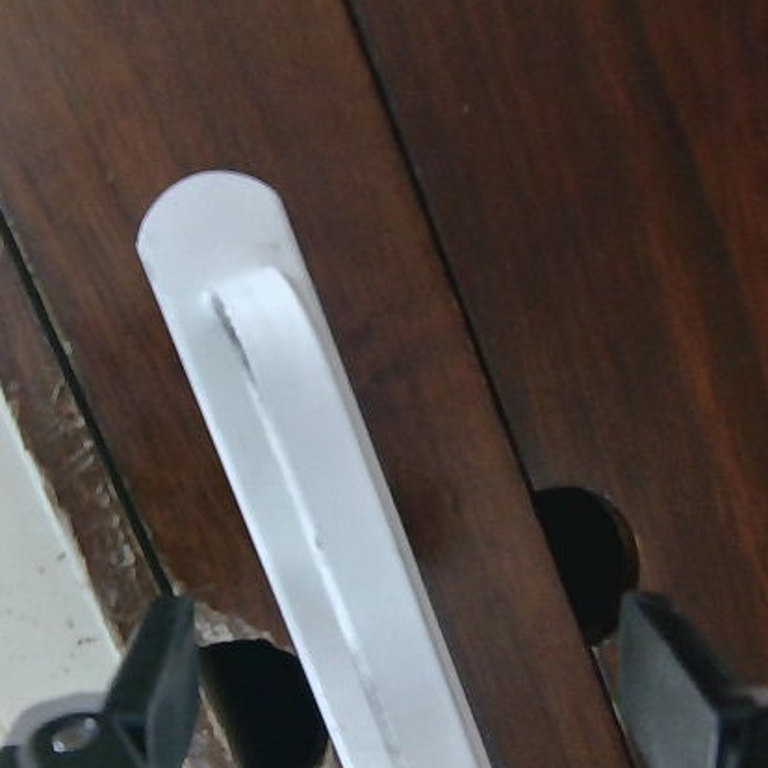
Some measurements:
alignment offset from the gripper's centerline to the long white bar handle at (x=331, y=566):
left: 1.3 cm / up: 1.2 cm
